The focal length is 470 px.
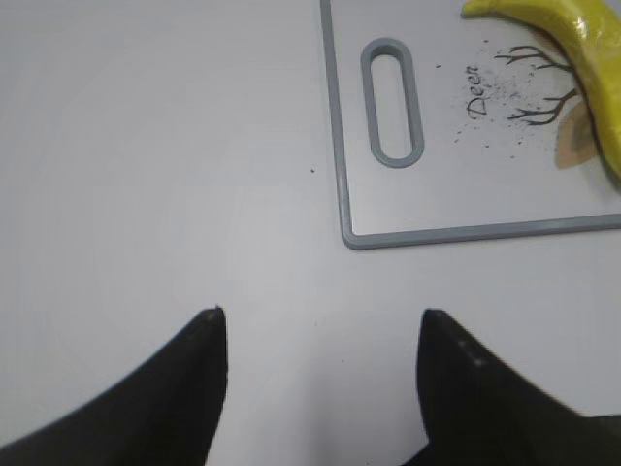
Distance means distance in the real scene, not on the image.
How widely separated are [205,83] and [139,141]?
2.69 inches

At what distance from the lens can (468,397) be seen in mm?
87

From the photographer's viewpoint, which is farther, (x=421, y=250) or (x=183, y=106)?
(x=183, y=106)

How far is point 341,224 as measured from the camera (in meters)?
0.338

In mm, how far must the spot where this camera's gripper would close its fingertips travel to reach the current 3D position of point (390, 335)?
208

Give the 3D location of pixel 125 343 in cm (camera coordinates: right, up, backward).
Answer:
(-12.5, -8.3, -32.0)

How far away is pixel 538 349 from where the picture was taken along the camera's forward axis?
313mm

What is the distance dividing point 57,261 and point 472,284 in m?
0.289

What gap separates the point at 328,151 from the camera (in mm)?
357

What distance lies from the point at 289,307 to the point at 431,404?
22.0 cm

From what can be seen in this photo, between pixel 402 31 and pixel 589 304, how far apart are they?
24.2 centimetres

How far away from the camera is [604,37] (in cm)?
33.9

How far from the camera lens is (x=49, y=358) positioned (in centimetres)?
31.8

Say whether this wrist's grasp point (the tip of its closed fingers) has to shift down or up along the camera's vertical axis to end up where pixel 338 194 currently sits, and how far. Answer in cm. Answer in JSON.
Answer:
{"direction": "up", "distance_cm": 5.0}

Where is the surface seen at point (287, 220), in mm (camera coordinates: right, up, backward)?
(-19, -2, -343)

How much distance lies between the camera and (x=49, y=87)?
1.249ft

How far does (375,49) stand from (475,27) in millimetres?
81

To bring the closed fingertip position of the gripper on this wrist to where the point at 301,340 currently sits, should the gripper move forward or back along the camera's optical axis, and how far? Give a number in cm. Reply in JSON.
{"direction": "forward", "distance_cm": 19.8}

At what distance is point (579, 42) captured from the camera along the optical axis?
13.64 inches

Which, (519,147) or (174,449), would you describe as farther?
(519,147)

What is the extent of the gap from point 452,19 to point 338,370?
0.925 ft

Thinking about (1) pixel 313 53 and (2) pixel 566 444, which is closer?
(2) pixel 566 444

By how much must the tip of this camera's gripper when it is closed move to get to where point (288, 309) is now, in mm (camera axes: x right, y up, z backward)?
(-19, -29, -204)

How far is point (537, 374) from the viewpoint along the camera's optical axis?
308 mm

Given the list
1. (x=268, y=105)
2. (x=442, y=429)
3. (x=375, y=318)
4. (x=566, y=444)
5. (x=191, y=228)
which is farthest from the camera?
(x=268, y=105)

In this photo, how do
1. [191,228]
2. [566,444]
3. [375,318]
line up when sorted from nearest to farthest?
[566,444] → [375,318] → [191,228]

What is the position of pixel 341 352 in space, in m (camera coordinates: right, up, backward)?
(0.018, -0.089, -0.315)
